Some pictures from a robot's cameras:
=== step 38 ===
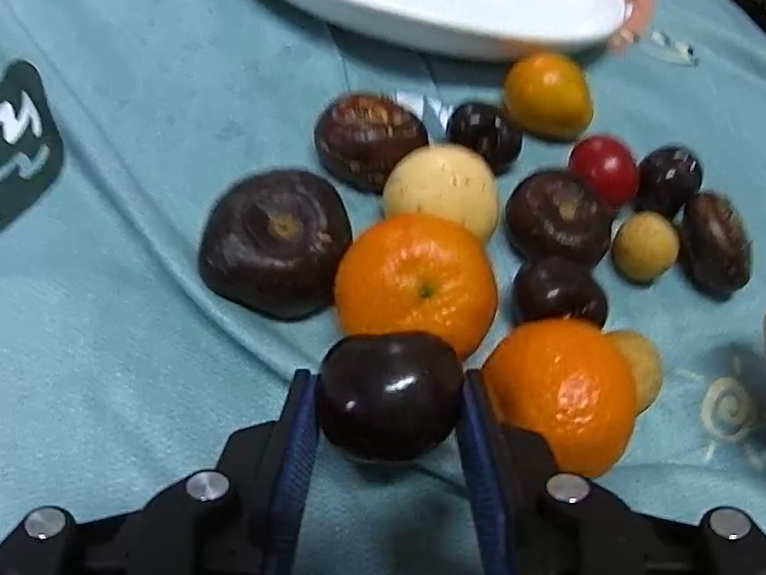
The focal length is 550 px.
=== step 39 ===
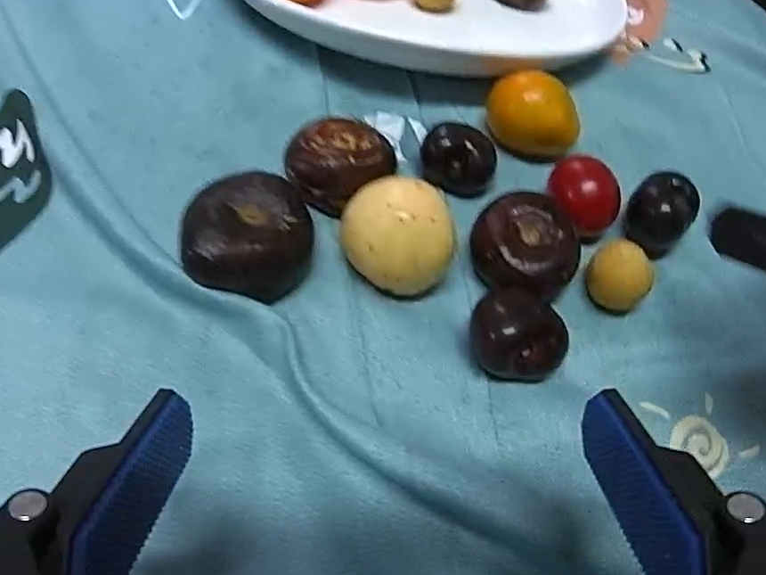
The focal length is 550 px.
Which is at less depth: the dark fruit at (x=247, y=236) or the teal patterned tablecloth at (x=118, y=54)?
dark fruit
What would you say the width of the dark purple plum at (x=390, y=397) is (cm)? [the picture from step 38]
3.1
